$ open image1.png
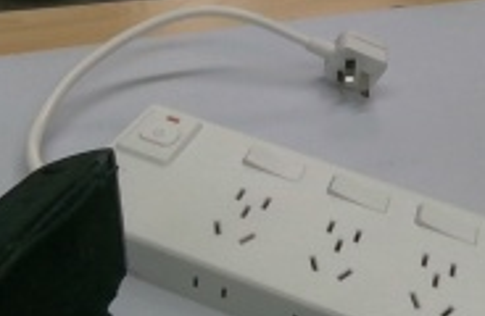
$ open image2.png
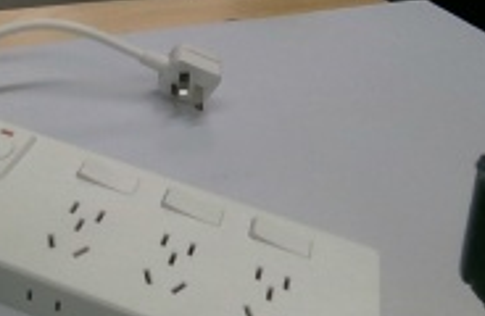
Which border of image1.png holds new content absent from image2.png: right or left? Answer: Left.
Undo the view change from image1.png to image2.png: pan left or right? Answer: Left.
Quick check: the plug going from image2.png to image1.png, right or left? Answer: Right.
